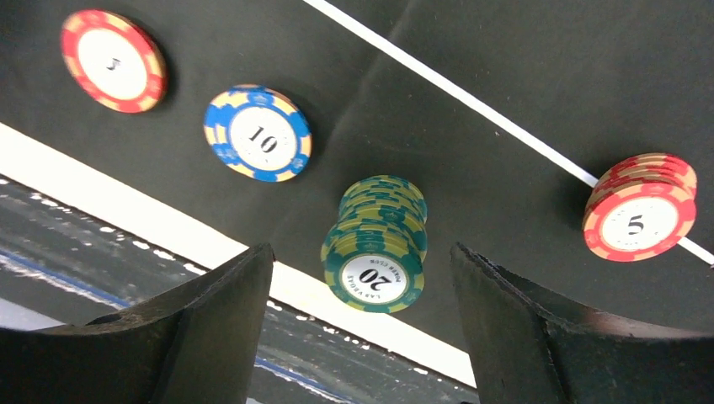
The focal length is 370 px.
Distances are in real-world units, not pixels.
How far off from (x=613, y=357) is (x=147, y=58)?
0.174 metres

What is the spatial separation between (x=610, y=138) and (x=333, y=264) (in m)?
0.125

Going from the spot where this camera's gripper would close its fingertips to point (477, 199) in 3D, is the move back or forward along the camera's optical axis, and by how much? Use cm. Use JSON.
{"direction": "forward", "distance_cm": 2.4}

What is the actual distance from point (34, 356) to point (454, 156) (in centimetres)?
14.8

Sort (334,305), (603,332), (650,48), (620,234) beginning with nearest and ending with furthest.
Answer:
1. (603,332)
2. (650,48)
3. (620,234)
4. (334,305)

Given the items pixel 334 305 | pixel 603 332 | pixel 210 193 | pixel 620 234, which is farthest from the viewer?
pixel 334 305

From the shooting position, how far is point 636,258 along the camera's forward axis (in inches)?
6.15

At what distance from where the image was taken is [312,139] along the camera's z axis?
0.166m

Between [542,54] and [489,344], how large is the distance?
0.347 feet

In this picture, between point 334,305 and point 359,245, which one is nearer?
point 359,245

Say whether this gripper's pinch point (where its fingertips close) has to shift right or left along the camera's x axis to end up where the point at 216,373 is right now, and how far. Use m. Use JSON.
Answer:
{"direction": "left", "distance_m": 0.035}

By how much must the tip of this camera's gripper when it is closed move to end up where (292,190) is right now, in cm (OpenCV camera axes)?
(-3.4, -3.4, 3.5)

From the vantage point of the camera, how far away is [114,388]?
5.6cm

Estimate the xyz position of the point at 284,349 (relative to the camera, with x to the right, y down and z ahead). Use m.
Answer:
(-0.055, 0.099, 0.253)

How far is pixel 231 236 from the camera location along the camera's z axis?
20.5 cm

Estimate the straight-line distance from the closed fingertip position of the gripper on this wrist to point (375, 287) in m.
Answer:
0.009

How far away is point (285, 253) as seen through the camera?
0.207 metres

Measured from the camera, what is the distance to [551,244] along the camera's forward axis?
181 millimetres

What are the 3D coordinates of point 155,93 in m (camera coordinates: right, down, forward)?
(-0.088, -0.048, 0.152)

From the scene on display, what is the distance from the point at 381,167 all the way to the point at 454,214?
43 mm

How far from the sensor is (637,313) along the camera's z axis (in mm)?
199

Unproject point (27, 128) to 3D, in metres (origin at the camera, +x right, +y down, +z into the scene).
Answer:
(-0.169, -0.040, 0.182)

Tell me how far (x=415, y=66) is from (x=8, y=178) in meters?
0.229

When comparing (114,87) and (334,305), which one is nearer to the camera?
(114,87)

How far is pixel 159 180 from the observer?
189 mm

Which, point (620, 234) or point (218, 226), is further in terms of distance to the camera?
point (218, 226)

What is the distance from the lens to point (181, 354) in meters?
0.073
